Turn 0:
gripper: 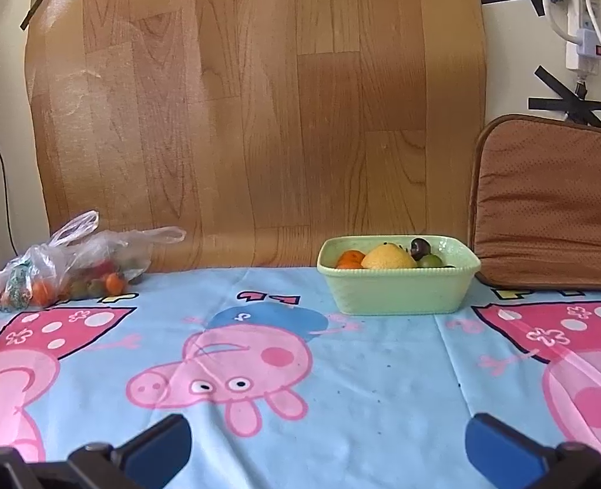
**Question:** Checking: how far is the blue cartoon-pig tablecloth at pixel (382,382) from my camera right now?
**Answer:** The depth is 31.9cm.

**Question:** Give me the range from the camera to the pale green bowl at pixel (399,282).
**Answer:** 41.5cm or so.

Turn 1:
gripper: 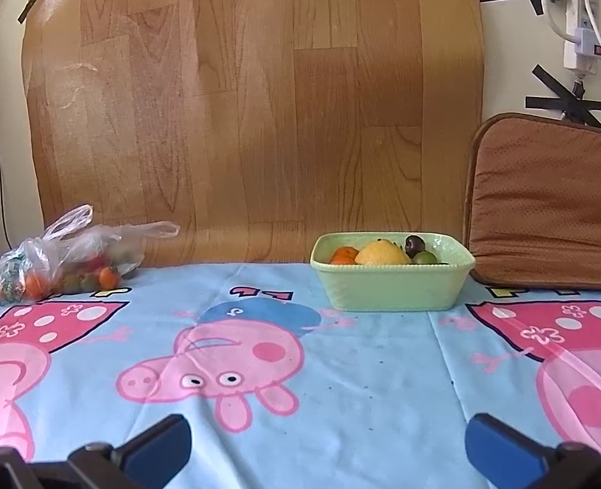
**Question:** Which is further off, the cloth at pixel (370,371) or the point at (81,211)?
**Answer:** The point at (81,211).

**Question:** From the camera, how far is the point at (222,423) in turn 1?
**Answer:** Approximately 27.7cm.

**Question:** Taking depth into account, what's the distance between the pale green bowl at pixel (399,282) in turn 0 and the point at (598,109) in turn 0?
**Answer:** It comes to 46.9cm.

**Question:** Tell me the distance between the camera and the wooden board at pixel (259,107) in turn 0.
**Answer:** 61.9cm or so.

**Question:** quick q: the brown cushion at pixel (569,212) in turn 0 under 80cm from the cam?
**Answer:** yes

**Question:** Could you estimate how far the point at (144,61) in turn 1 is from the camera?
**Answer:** It's 61.9cm away.

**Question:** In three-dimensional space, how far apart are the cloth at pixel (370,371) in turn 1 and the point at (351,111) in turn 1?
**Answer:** Roughly 39.2cm in a straight line.

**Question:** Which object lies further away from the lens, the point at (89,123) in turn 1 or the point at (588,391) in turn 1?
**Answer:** The point at (89,123) in turn 1, it's more distant.

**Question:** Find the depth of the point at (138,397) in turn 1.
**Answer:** Close to 30.9cm.

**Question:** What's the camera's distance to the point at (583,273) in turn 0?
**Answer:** Roughly 50.5cm.

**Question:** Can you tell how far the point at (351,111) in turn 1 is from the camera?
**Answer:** The point at (351,111) in turn 1 sits about 59.8cm away.

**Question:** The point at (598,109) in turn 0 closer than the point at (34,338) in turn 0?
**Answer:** no

